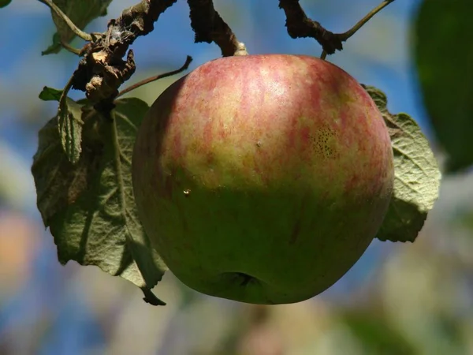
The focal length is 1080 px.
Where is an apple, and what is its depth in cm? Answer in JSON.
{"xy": [262, 177], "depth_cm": 28.0}
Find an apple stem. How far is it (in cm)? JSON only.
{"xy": [156, 77], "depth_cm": 32.6}
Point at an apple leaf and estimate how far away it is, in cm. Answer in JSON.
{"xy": [98, 197], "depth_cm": 34.5}
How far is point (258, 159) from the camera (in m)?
0.280
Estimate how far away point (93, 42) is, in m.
0.311
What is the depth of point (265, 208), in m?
0.281
